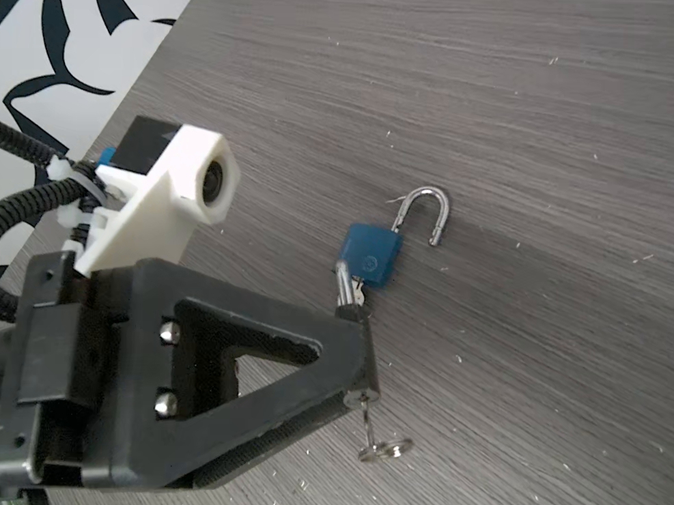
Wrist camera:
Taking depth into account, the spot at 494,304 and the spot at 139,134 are 7.9 in apart.
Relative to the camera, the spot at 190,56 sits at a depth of 21.3 in.
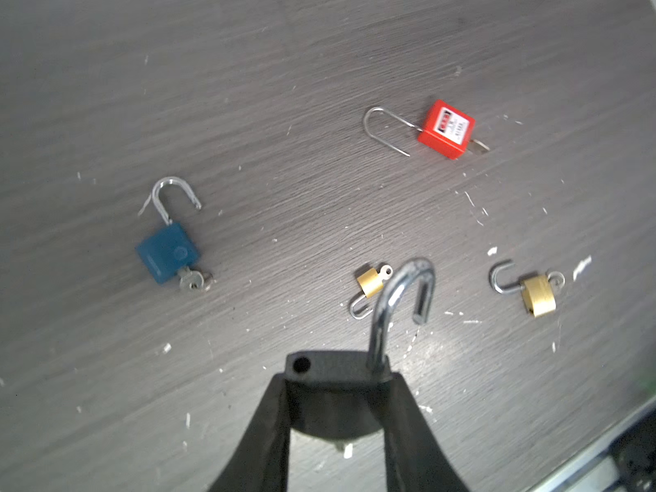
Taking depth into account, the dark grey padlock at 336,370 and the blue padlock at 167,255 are 7.9 in apart.
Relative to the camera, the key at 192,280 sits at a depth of 9.4 in.
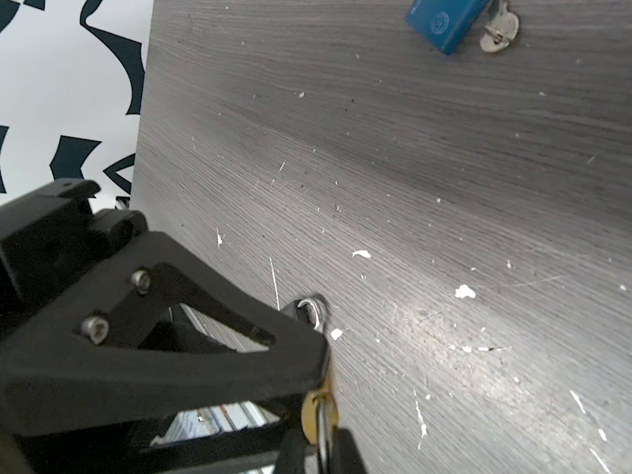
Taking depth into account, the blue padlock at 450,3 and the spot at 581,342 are 6.5 in apart.
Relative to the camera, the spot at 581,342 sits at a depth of 6.5 in.
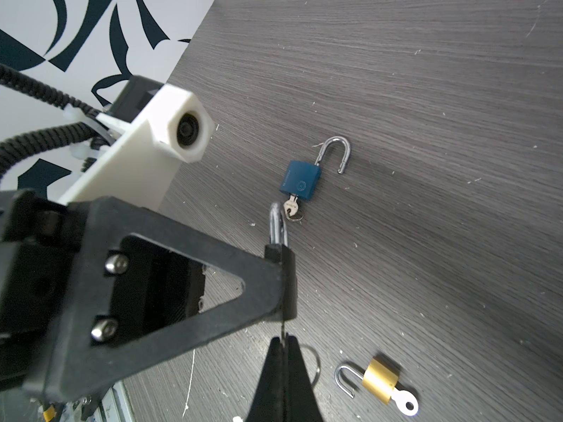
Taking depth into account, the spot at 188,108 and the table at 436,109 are 8.3 in apart.
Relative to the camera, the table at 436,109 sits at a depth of 8.4 in.
